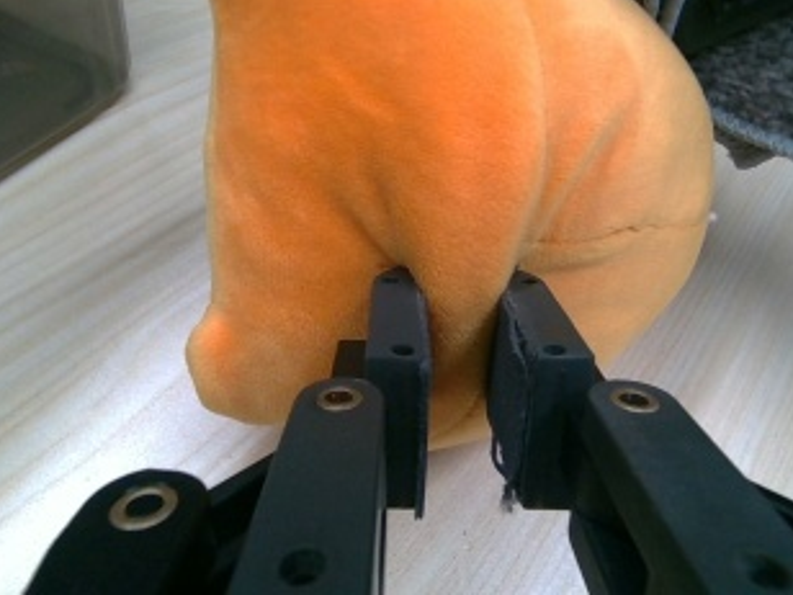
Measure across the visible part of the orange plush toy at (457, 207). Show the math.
Physical size ~ 9.8 cm
Edges: (210, 193), (704, 221)
Apparent size = sqrt((704 - 210)**2 + (221 - 193)**2) = 495 px
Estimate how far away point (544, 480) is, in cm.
7.8
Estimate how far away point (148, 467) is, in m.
0.147
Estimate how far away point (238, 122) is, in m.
0.093
